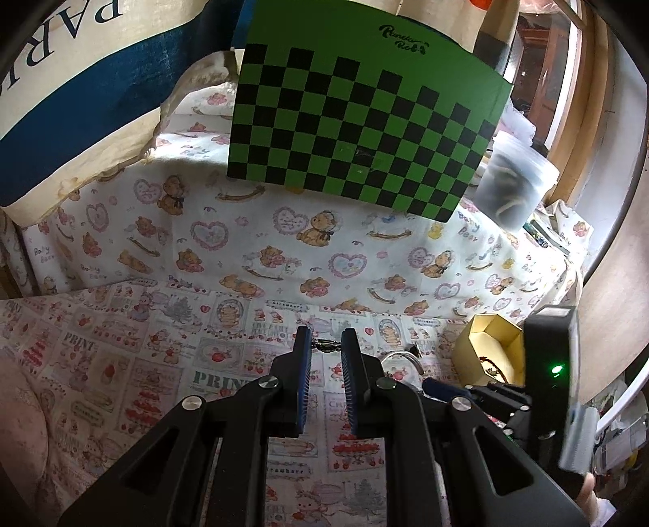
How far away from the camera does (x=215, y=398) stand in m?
0.166

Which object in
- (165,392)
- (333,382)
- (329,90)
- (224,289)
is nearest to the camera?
(329,90)

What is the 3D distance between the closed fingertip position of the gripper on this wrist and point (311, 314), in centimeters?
13.3

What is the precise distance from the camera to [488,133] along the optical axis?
127 millimetres

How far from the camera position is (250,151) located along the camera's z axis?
0.140 metres

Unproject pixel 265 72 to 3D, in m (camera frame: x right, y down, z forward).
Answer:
(-0.032, -0.111, 0.104)

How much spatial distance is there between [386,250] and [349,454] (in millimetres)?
185

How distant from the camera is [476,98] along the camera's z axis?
11.1 cm

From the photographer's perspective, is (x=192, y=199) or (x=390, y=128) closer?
(x=390, y=128)

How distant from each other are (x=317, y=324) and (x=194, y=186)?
17.8 cm

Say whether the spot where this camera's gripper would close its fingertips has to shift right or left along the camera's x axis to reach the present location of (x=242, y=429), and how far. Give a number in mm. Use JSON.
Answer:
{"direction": "left", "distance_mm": 22}

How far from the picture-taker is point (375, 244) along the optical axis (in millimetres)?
225

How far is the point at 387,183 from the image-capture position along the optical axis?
0.160m

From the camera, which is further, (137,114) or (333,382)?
(333,382)

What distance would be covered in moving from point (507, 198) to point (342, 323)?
239 millimetres

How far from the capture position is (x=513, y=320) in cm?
34.0

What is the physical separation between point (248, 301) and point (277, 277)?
43 millimetres

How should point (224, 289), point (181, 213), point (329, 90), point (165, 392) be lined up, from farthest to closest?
point (224, 289) → point (181, 213) → point (165, 392) → point (329, 90)

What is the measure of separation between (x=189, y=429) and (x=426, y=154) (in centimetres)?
18.8

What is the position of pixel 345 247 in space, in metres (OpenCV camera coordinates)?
(0.020, -0.021, 0.226)

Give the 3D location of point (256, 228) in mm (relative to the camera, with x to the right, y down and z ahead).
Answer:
(-56, -36, 204)

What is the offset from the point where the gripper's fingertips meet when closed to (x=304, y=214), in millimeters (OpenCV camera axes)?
(-14, -80, 67)

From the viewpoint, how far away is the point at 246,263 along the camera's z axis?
229 mm

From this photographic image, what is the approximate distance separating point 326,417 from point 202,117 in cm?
32.8

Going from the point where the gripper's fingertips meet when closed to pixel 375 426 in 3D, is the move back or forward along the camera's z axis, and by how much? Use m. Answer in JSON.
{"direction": "back", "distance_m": 0.065}

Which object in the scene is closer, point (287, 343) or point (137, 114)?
point (137, 114)

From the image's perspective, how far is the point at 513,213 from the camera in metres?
0.223
